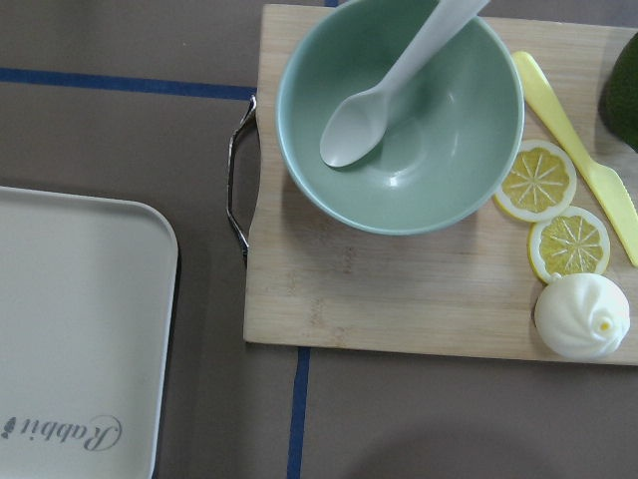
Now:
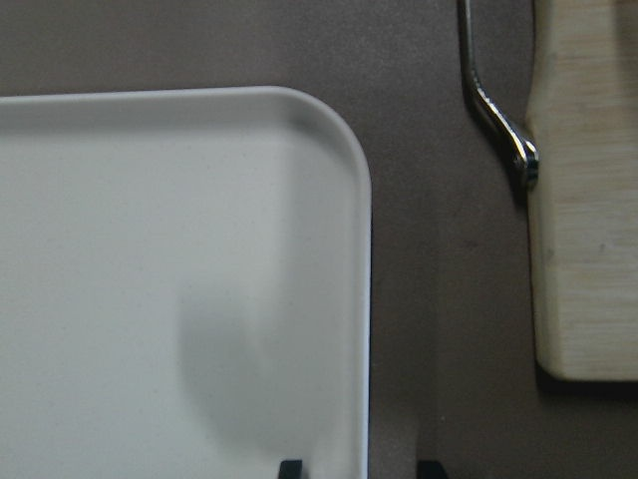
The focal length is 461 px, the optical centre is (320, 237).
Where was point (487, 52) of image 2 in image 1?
[237, 199]
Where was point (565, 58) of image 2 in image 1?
[261, 211]
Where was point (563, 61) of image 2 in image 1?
[260, 212]
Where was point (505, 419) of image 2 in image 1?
[227, 357]
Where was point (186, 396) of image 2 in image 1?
[84, 341]
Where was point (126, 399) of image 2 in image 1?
[52, 340]
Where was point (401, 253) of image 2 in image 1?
[190, 283]
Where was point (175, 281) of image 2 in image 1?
[83, 285]
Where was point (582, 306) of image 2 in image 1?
[256, 312]
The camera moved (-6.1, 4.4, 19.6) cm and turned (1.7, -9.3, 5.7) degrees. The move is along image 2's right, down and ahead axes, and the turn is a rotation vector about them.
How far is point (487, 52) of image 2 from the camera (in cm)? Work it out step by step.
Same point in image 1: (237, 199)
Lens distortion: small
Corrected for the turn = (237, 199) rotated by (-1.7, 9.3, -5.7) degrees = (310, 218)
Parallax in x = 310 − 487 = -177 px
Pixels from centre = 310 − 320 = -10 px
Depth = (focal length × move right − pixels from centre × move ahead) / parallax = (461 × (-6.1) − (-10) × 19.6) / (-177) = (-2812.1 − (-196)) / (-177) = -2616.1 / (-177) = 14.8 cm
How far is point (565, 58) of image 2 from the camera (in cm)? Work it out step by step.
Same point in image 1: (261, 211)
Lens distortion: small
Corrected for the turn = (261, 211) rotated by (-1.7, 9.3, -5.7) degrees = (334, 227)
Parallax in x = 334 − 565 = -231 px
Pixels from centre = 334 − 320 = 14 px
Depth = (focal length × move right − pixels from centre × move ahead) / parallax = (461 × (-6.1) − 14 × 19.6) / (-231) = (-2812.1 − 274.4) / (-231) = -3086.5 / (-231) = 13.4 cm
